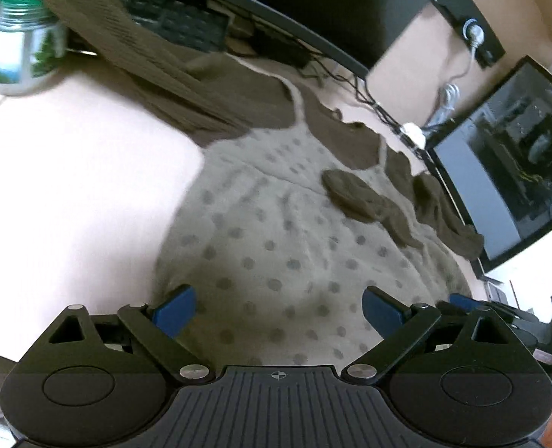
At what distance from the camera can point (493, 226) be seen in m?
0.426

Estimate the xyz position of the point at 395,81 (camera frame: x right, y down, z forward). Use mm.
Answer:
(259, -312, 522)

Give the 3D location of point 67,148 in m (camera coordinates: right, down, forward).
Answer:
(-0.144, -0.052, 0.152)

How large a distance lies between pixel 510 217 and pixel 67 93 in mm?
661

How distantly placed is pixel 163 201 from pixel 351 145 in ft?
0.752

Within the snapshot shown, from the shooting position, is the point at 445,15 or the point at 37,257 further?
the point at 445,15

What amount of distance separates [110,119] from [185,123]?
63mm

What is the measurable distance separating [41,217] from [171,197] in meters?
0.090

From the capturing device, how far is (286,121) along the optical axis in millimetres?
263

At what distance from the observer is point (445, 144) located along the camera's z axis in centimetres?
55.8

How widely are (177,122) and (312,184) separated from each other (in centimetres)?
12.5

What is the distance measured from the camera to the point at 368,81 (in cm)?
52.2

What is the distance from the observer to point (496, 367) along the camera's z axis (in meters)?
0.048

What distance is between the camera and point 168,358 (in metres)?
0.063

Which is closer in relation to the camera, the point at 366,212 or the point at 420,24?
the point at 366,212

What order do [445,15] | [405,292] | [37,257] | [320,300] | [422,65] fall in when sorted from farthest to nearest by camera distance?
[422,65] > [445,15] > [405,292] > [320,300] > [37,257]

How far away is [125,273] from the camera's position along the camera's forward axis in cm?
14.1

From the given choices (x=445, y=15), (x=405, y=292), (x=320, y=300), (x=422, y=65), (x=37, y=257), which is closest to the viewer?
(x=37, y=257)

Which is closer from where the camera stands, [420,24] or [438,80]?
[420,24]

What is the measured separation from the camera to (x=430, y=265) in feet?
0.932

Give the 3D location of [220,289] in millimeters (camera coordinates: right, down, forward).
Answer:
(-31, 36, 154)

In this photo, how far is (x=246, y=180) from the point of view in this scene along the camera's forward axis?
20.6 cm

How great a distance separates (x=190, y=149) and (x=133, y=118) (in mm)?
56
